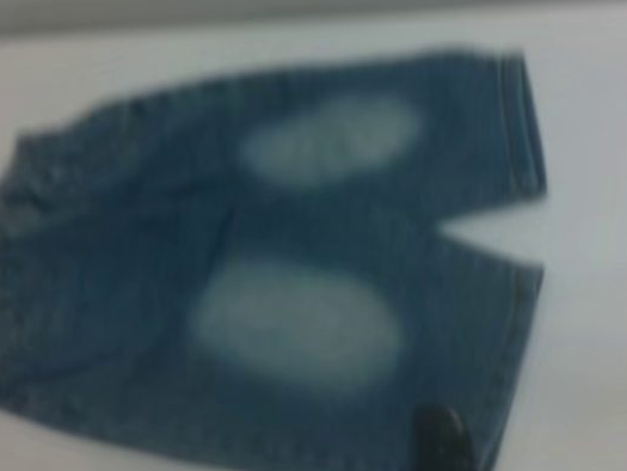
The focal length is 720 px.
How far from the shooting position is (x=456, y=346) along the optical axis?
0.491m

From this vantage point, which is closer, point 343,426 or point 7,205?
point 343,426

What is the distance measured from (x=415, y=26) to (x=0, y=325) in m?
0.468

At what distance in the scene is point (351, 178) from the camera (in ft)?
1.977

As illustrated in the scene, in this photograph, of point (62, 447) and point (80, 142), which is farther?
point (80, 142)

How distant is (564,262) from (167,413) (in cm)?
29.9

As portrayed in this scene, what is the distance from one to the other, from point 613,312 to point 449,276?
4.35 inches

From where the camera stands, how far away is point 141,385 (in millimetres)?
528

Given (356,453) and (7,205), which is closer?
(356,453)

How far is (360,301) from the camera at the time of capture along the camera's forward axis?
0.526m

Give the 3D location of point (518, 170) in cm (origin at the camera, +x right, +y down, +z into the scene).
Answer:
(16.0, -5.1, 57.1)

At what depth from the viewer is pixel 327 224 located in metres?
0.574

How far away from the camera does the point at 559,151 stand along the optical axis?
57.9 centimetres

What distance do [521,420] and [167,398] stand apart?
0.242m

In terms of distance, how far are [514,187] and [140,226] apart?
1.013ft

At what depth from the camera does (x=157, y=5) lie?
0.856 meters

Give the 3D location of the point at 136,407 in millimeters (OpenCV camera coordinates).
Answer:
(-126, 123, 519)

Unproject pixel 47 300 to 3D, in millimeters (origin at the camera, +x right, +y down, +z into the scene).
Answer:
(-219, 54, 600)

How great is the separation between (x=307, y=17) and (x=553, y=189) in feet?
1.265

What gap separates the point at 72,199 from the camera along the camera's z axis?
2.166 feet

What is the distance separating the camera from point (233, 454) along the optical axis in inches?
18.86
